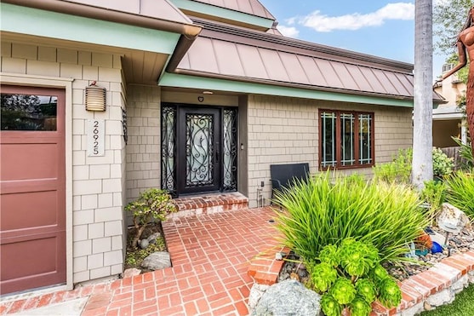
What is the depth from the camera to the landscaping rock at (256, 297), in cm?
268.4
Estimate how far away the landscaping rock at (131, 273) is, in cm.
351.6
